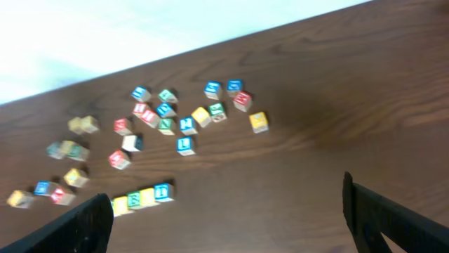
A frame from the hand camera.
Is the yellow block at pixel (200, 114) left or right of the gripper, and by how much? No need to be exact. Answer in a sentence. The left/right gap between the gripper fingers and the yellow block at pixel (200, 114) measures 0.05m left.
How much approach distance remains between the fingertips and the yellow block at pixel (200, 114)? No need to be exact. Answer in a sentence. Along the gripper's pointing direction, the yellow block at pixel (200, 114) lies ahead of the fingertips by 0.41m.
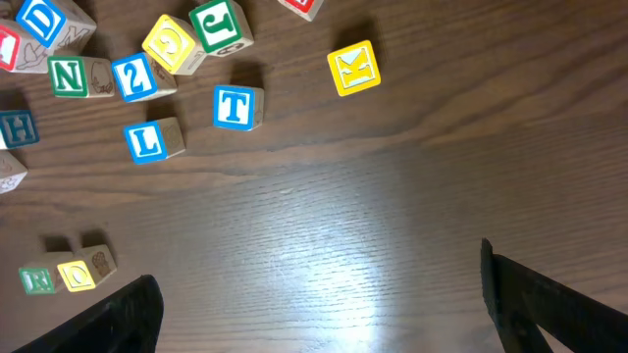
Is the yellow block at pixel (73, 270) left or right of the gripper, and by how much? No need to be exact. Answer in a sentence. The left/right gap between the gripper fingers and the yellow block at pixel (73, 270) measures 0.22m left.
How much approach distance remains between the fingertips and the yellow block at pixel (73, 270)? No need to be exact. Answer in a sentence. Along the gripper's pointing direction, the yellow block at pixel (73, 270) lies ahead of the fingertips by 0.15m.
